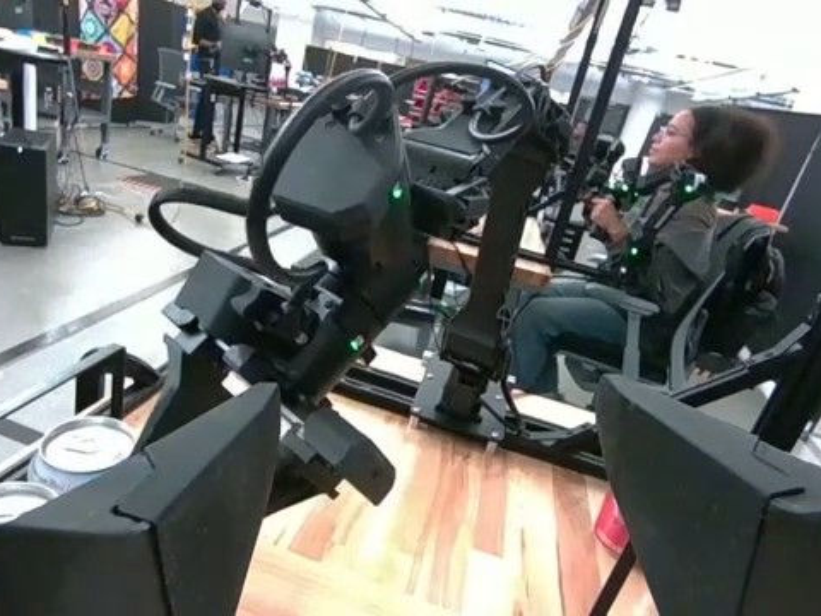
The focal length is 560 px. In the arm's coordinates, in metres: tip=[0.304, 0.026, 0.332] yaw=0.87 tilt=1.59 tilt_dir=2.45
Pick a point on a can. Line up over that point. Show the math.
Can: at (86, 445)
Where the gripper would land: below the image
Offset right in the image ≈ -0.158 m
Offset up in the image ≈ 0.195 m
Image right, in the arm's axes = (cos(yaw), sin(yaw)) = (cos(0.87), sin(0.87)) = (0.645, 0.764)
Image up, in the arm's axes = (-sin(yaw), cos(yaw)) = (-0.764, 0.645)
Move = offset right · image right + offset up · image up = -0.158 · (0.645, 0.764) + 0.195 · (-0.764, 0.645) = (-0.251, 0.005) m
New position = tip + move = (0.304, 0.026) + (-0.251, 0.005) = (0.053, 0.031) m
Length of the move = √((-0.251)² + 0.005²) = 0.251 m
Lined up to begin with (within 0.02 m)? 0.251 ≥ 0.02, so no
